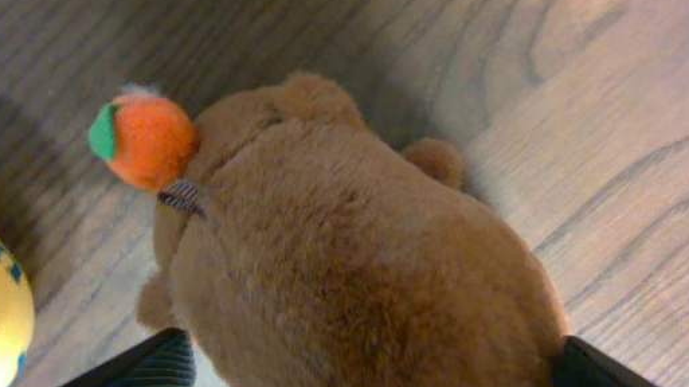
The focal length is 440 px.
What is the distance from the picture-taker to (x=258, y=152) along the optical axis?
9.9 centimetres

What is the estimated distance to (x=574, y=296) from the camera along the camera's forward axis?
16.7 centimetres

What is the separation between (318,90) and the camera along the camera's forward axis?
0.365 feet

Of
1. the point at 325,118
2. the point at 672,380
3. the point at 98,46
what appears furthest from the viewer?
the point at 672,380

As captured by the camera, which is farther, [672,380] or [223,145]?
[672,380]

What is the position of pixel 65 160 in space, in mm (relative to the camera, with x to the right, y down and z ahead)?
(-86, -10, 138)

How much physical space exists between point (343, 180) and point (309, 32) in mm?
68

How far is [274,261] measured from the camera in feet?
0.288

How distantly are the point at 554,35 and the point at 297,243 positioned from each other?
0.122 meters

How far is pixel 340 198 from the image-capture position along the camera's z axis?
0.299ft

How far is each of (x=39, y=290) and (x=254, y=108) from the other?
0.323 ft

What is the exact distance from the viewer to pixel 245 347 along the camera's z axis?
0.089 metres

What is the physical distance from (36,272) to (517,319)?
144 millimetres

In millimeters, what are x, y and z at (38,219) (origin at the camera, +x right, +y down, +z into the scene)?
(-95, 8, 140)

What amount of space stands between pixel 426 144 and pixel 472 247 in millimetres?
63

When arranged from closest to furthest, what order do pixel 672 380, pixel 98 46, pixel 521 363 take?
pixel 521 363, pixel 98 46, pixel 672 380

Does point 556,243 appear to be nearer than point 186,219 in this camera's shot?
No

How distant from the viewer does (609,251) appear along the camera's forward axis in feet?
0.544

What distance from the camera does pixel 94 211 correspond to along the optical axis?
14.1 centimetres

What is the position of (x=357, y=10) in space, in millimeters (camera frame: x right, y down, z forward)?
(4, -58, 141)

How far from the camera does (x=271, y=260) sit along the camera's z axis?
0.088m

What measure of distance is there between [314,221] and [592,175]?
0.123 metres

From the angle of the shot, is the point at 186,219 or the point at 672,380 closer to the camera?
the point at 186,219
